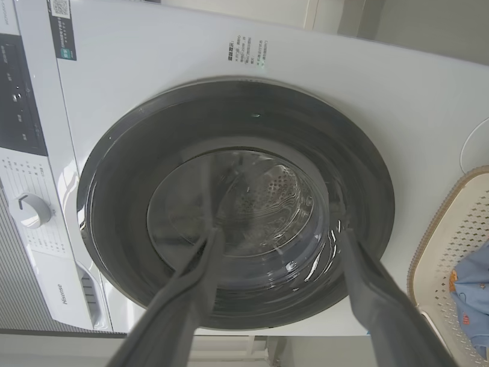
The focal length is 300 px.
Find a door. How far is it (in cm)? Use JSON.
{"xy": [117, 171], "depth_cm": 37.9}
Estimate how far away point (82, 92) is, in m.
0.360
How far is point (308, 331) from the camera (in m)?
0.632
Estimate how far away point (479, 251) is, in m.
0.476
